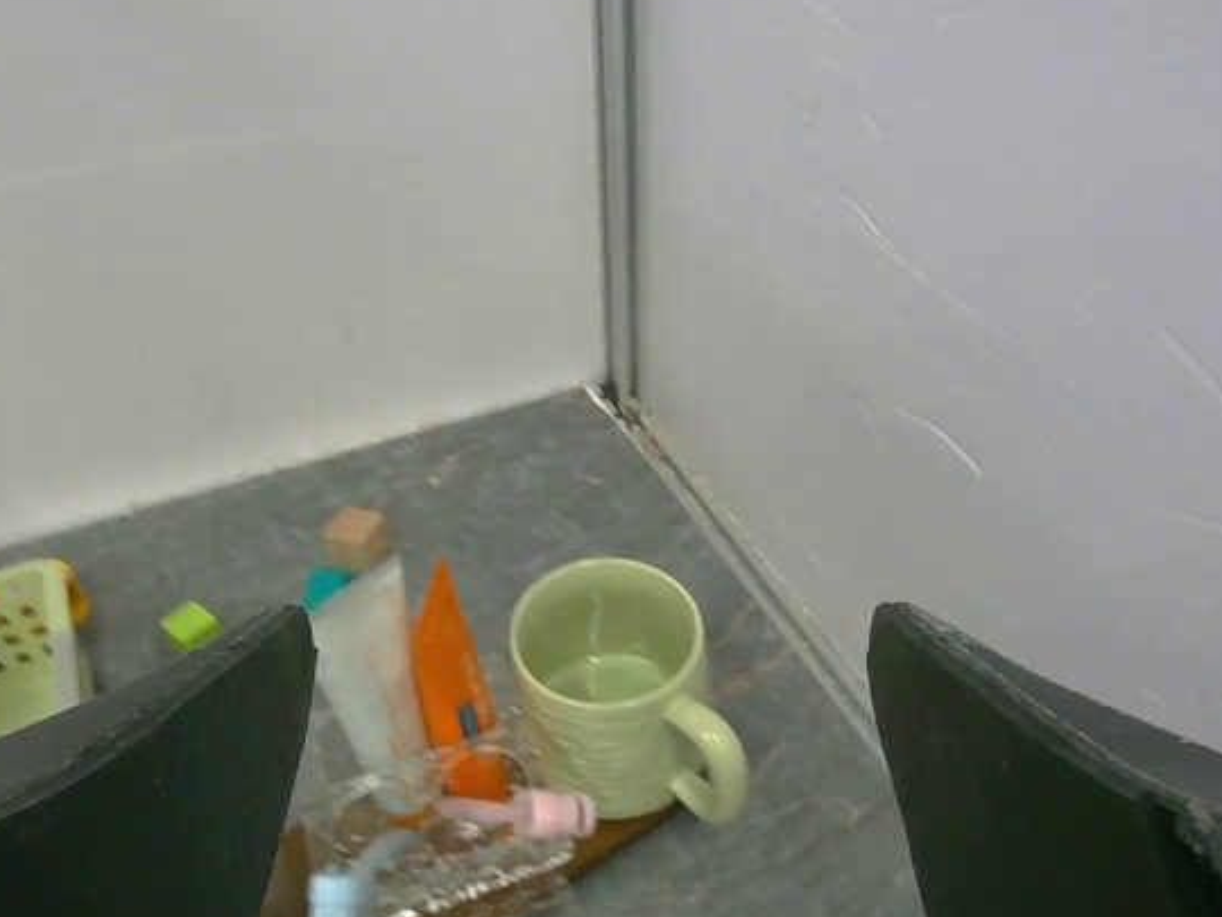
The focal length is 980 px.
### What's the distance from my viewpoint to the pale green mug, in cm? Round it.
43 cm

### Guess how far the white tube at (360, 621) is from the lens. Answer in cm. Round it.
37 cm

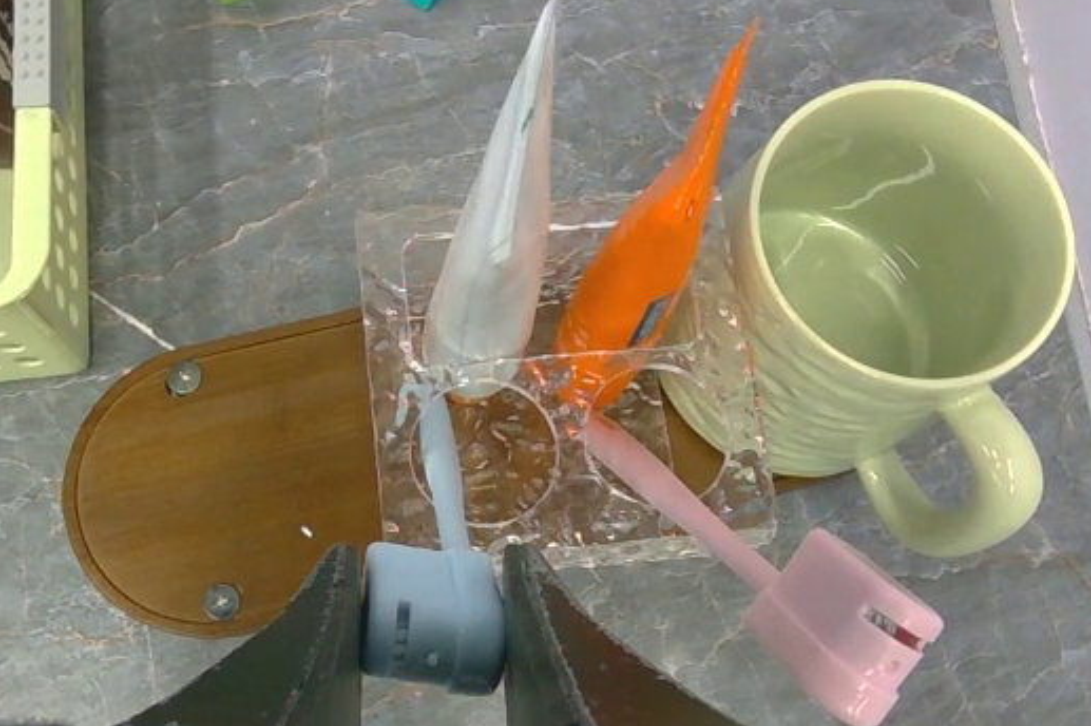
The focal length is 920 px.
### What's the distance from my viewpoint to the pale green mug, in cm? Round it.
30 cm

### Guess how far the pink toothbrush is from the lens. Answer in cm. Round it.
14 cm

